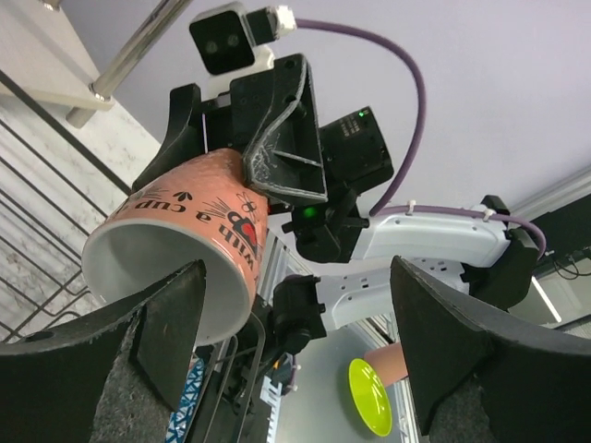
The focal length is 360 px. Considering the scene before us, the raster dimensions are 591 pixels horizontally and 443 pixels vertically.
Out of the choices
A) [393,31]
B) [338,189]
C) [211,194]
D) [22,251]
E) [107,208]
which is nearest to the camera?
[211,194]

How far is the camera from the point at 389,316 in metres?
1.11

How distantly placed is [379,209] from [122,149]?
16.67 inches

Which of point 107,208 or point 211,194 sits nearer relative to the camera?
point 211,194

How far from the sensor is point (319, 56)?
612 millimetres

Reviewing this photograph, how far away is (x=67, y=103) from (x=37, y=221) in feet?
0.53

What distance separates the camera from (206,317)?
160mm

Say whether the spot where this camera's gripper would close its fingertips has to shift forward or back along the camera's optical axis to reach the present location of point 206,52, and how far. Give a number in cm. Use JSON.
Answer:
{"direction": "forward", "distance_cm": 11.8}

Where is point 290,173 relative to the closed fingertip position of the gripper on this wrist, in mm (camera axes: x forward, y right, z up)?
(66, -4, 48)

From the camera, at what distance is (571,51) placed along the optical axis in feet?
1.94

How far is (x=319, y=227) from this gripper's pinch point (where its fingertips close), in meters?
0.19

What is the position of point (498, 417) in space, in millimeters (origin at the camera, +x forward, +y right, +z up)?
(69, 38, -38)

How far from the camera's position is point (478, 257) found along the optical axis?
0.42 m

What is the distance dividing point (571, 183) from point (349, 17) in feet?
1.76

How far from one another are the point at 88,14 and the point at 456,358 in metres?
0.74

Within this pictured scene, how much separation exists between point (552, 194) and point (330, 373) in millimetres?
569

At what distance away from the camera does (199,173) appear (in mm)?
153

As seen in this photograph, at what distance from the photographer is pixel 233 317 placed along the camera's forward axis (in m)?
0.15

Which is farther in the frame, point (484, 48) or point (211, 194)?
point (484, 48)

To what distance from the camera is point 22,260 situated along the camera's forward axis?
1.190 feet

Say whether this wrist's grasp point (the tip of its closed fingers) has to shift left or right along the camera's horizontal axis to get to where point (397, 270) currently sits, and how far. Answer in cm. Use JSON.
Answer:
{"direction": "right", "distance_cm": 3.8}

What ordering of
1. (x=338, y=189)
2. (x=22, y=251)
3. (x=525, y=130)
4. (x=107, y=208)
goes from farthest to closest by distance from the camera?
1. (x=525, y=130)
2. (x=107, y=208)
3. (x=22, y=251)
4. (x=338, y=189)

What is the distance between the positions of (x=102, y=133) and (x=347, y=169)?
0.43 meters

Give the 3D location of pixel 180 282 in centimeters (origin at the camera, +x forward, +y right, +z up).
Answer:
(11.8, -3.9, -2.0)

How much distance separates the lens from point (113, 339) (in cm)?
7.7

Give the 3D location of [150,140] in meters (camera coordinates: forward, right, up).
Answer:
(0.641, -0.268, 0.146)

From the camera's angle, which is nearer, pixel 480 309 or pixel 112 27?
pixel 480 309
